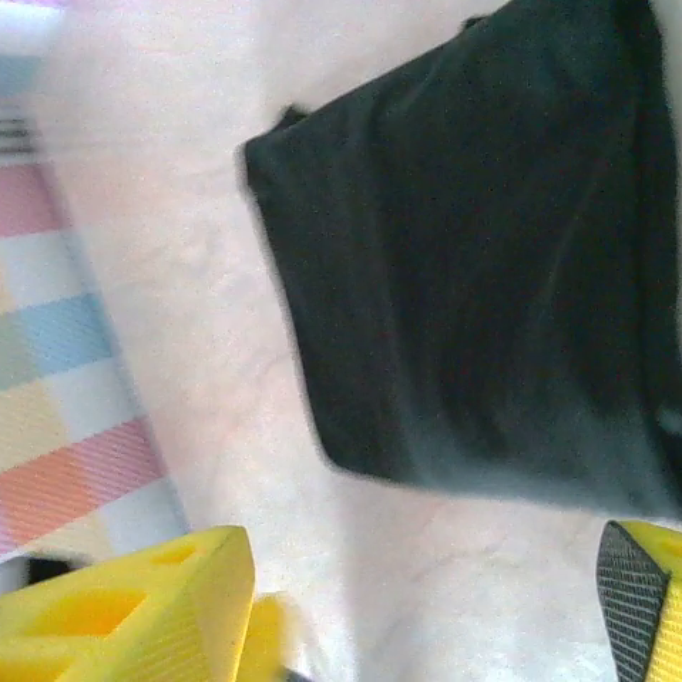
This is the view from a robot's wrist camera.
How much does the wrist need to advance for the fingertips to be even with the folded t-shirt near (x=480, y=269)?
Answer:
16 cm
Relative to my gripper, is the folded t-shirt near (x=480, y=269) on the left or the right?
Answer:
right
